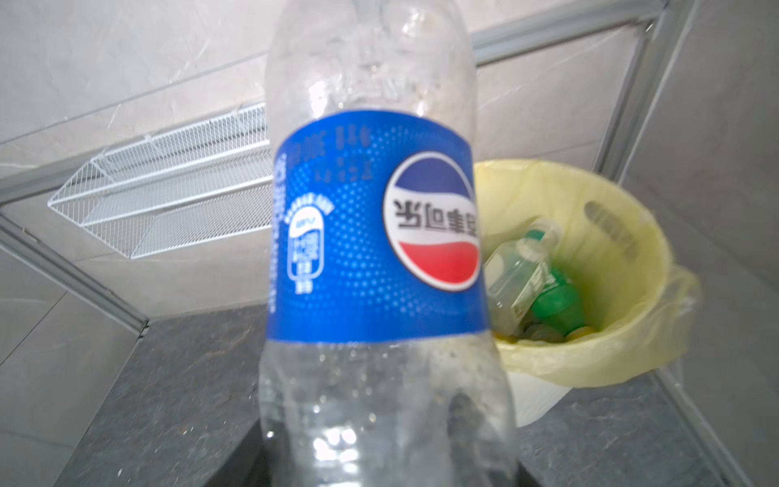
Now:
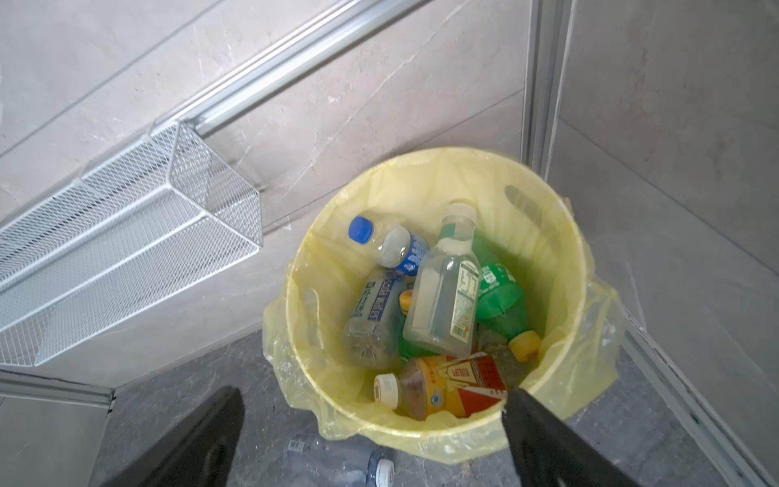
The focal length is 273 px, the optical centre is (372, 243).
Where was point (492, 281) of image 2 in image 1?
[552, 282]
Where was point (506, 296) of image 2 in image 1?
[567, 296]
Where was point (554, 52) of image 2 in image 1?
[638, 113]
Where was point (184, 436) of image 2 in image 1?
on the gripper
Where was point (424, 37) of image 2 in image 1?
[532, 75]
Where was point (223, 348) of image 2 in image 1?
[262, 306]
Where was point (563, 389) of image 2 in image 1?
[647, 332]
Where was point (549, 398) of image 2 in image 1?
[633, 338]
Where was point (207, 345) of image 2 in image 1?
[247, 300]
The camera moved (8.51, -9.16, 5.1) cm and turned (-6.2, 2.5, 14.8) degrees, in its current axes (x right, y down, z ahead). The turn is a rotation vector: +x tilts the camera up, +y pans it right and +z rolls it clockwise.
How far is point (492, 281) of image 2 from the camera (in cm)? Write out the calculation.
In image 1: (552, 282)
Lens distortion: small
Without the rotation = (552, 282) rotated by (6.2, -2.5, -14.8) degrees = (536, 208)
Shift in y = 208 - 281 = -73 px
Pixels from centre = 208 - 243 = -35 px
Depth = (focal length * move down - pixels from centre * move ahead) / shift = (273 * (-9.16) - (-35) * 5.1) / (-73) = (-2500.68 - (-178.5)) / (-73) = -2322.18 / (-73) = 31.8 cm
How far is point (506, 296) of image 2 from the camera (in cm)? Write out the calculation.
In image 1: (567, 296)
Lens distortion: small
Without the rotation = (567, 296) rotated by (6.2, -2.5, -14.8) degrees = (552, 217)
Shift in y = 217 - 296 = -79 px
Pixels from centre = 217 - 243 = -26 px
Depth = (focal length * move down - pixels from centre * move ahead) / shift = (273 * (-9.16) - (-26) * 5.1) / (-79) = (-2500.68 - (-132.6)) / (-79) = -2368.08 / (-79) = 30.0 cm
